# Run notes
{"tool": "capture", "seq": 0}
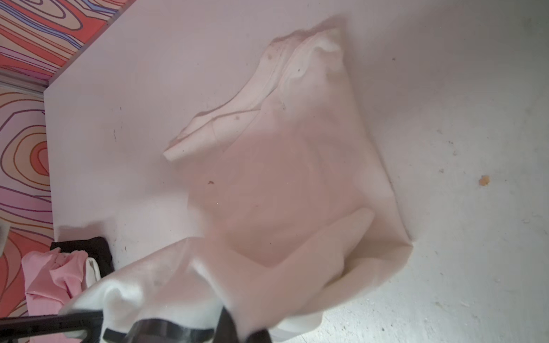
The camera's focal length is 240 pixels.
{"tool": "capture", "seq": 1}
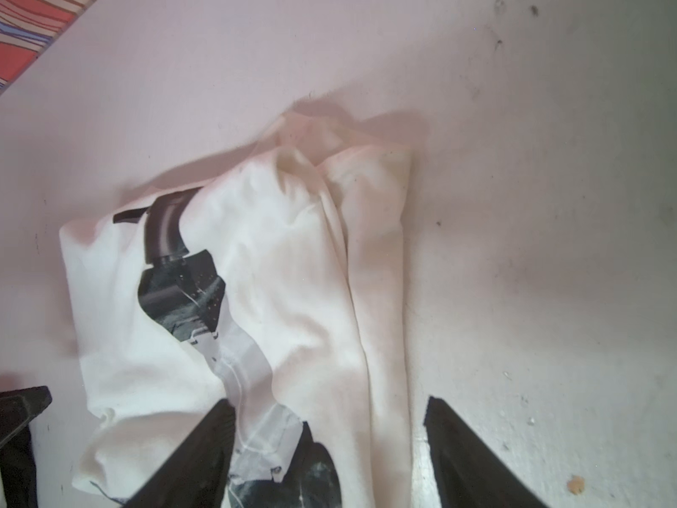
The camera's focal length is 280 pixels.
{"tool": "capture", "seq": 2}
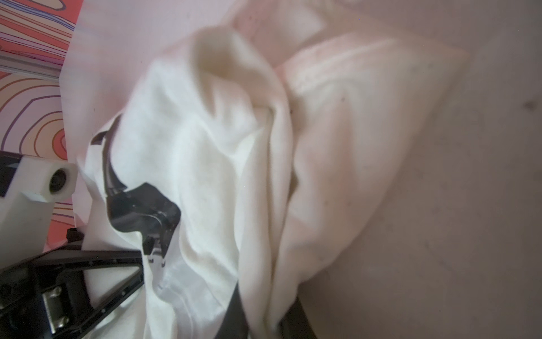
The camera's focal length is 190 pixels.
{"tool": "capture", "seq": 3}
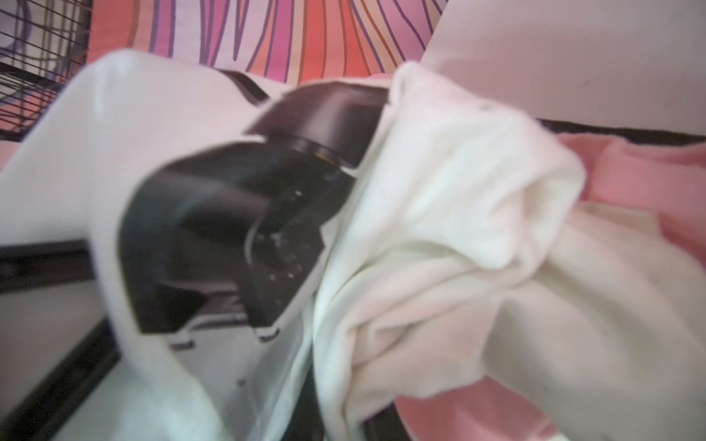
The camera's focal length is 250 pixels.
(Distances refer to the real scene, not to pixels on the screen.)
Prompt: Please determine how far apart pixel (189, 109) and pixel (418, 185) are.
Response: Around 65 millimeters

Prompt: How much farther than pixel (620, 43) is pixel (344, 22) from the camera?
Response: Around 141 millimeters

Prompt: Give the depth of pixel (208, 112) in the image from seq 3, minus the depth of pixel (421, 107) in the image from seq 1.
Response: -81 millimeters

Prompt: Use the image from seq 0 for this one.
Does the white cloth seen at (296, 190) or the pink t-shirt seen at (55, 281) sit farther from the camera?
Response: The pink t-shirt

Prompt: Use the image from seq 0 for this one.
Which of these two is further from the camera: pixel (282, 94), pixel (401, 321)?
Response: Pixel (282, 94)

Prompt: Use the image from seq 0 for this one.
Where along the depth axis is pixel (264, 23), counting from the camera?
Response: Around 296 millimeters

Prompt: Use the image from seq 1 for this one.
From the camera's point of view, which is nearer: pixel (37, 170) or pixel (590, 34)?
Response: Pixel (590, 34)

